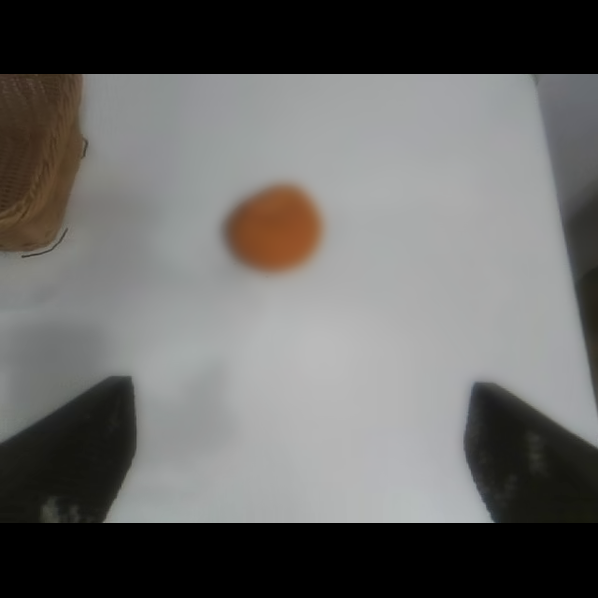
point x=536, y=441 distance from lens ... 9 centimetres
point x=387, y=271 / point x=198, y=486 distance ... 25 centimetres
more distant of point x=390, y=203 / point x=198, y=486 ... point x=390, y=203
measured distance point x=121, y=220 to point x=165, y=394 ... 18 centimetres
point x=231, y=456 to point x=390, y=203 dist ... 29 centimetres
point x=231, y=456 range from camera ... 39 centimetres
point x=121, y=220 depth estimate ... 48 centimetres
